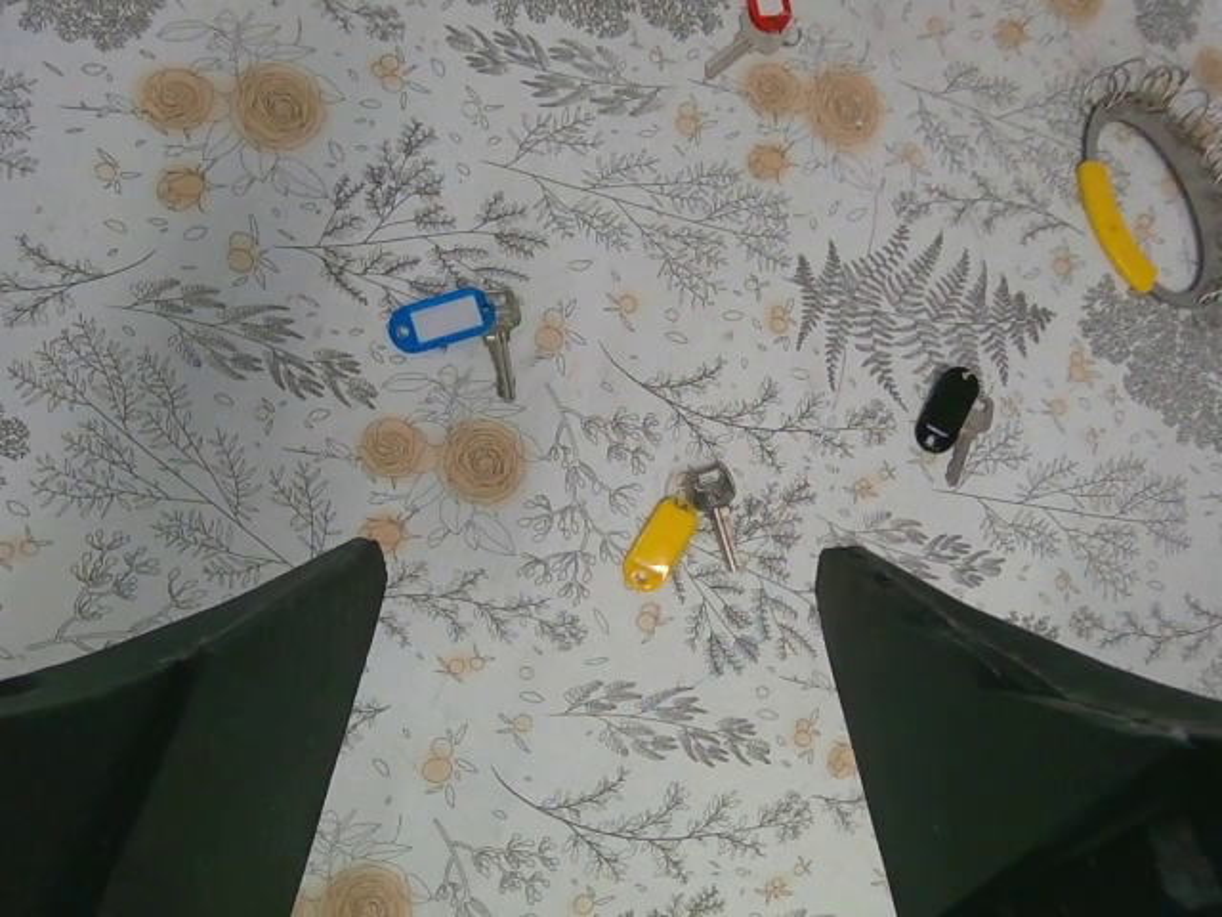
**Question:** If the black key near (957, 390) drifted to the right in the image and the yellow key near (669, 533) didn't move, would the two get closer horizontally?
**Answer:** no

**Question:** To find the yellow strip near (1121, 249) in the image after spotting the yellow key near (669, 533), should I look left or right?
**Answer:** right

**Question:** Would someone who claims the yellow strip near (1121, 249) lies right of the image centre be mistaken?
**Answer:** no

